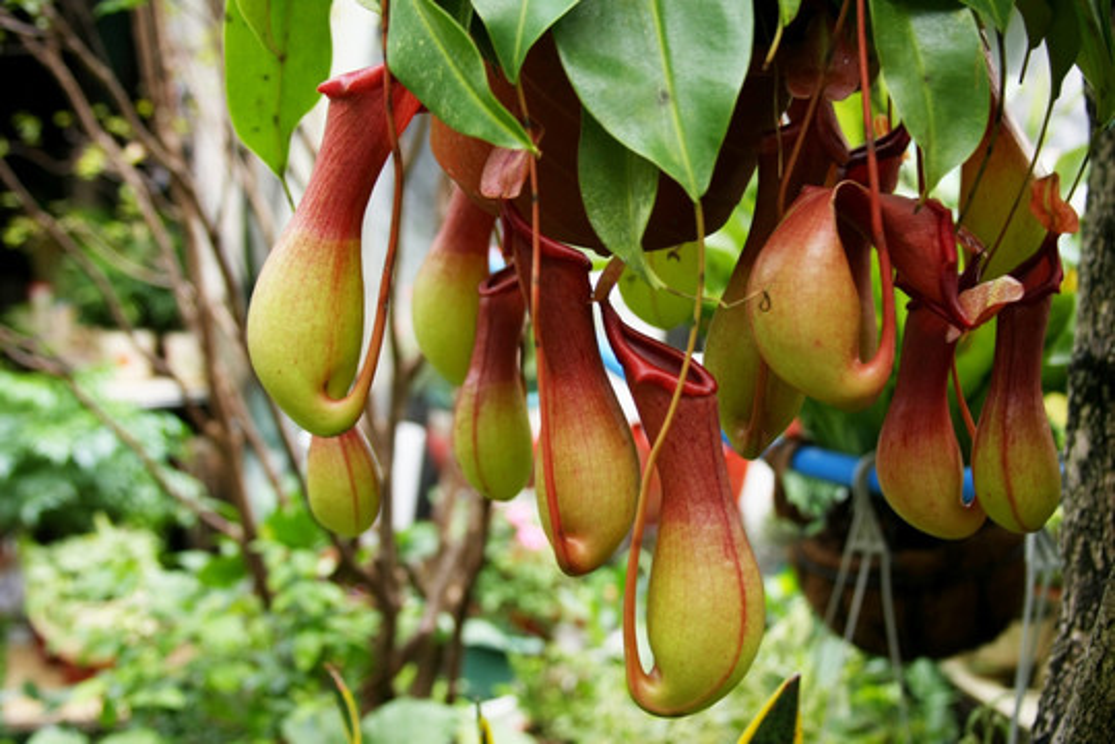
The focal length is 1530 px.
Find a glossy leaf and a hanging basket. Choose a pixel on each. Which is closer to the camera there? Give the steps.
Glossy leaf: at (616, 193), depth ~ 78.0 cm
Hanging basket: at (919, 585), depth ~ 141.9 cm
Compare the depths: 78.0 < 141.9
Closer to the camera: glossy leaf
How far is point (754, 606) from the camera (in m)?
0.762
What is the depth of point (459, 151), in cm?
86.9
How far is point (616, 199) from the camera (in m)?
0.779
